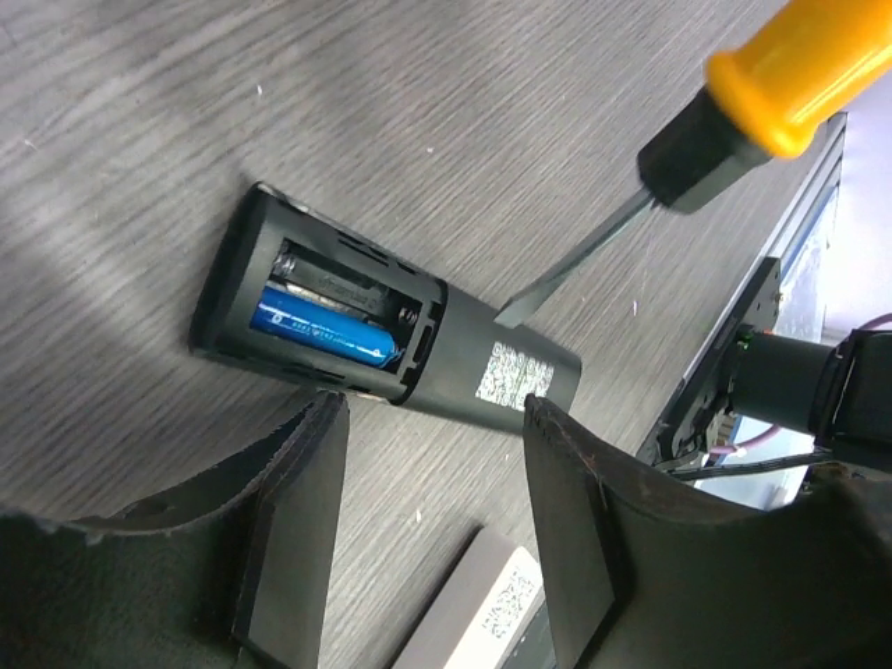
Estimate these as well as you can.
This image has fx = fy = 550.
1. Which side edge of the image is the blue battery seen at (289, 317) not nearer to than the handle, left or right?
right
2. If this shot were displayed unmirrored, unlike a selfie preview, is the blue battery seen at (289, 317) on the left or right of the handle?
left
3. In image coordinates where y increases downward, which object has the smaller y value: the blue battery seen at (289, 317) or the handle?
the handle
4. Taking the top-left corner as the origin, which would have the maximum y pixel coordinate, the handle or the blue battery seen at (289, 317)?
the blue battery
